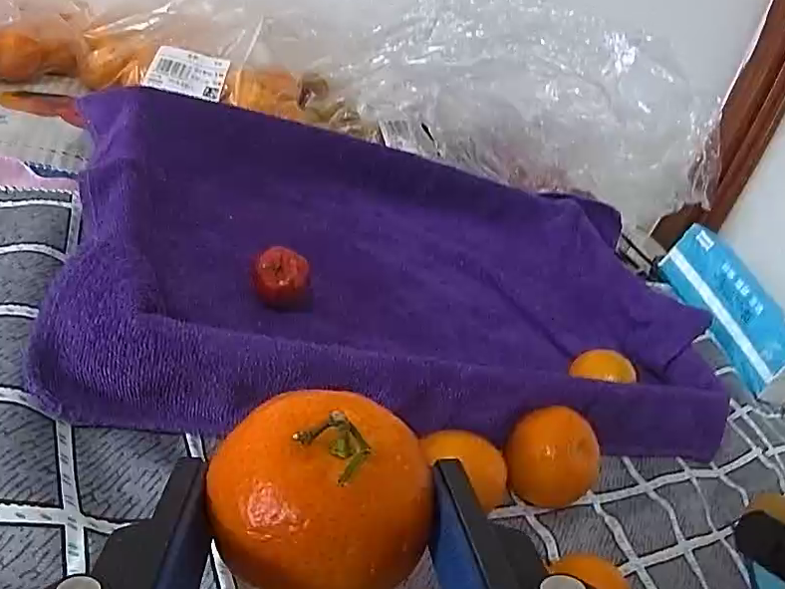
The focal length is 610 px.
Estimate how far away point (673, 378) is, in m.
0.326
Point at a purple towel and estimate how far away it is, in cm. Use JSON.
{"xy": [458, 294], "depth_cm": 32.5}
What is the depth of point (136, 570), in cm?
8.1
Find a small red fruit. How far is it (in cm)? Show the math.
Location: (281, 276)
Edge pixels: (280, 246), (280, 308)
Span in the image = 308 − 246 = 62 px
True span ≈ 2.6 cm
Depth = focal length × true span ÷ span in the image = 610 × 2.6 ÷ 62 = 25.6 cm
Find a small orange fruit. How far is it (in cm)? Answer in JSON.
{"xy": [553, 451], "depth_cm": 21.4}
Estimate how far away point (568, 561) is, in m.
0.178
